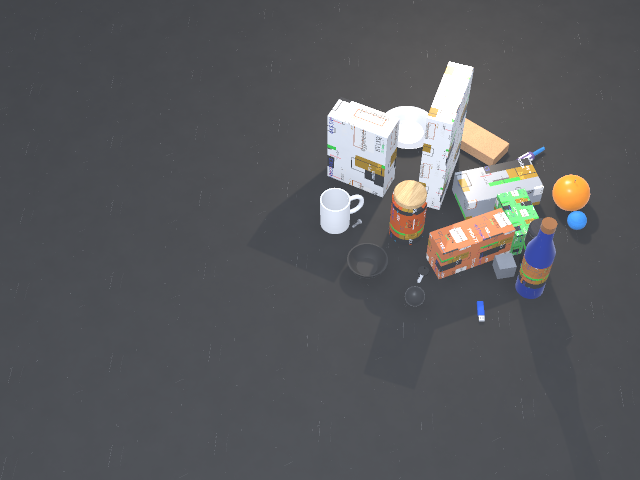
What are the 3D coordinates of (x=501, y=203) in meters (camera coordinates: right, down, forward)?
(0.399, -0.080, 2.109)

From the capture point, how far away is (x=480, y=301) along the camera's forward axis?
204.0cm

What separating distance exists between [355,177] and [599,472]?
2.728ft

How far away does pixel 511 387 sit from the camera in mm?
1930

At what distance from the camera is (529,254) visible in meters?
1.947

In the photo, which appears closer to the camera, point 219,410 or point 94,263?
point 219,410

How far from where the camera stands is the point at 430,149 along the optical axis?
204.1 centimetres

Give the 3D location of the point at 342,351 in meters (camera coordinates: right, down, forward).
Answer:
(0.046, 0.230, 1.980)

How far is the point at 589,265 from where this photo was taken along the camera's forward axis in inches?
82.73

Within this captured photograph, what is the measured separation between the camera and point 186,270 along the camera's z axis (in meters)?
2.100

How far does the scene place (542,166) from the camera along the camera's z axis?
226.7cm

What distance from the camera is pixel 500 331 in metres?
2.006

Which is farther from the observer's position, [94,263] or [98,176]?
[98,176]

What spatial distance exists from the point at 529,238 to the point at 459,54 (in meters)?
0.683

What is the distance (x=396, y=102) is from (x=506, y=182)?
1.281 ft

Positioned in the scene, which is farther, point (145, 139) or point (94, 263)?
point (145, 139)

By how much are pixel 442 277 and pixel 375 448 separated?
424 millimetres
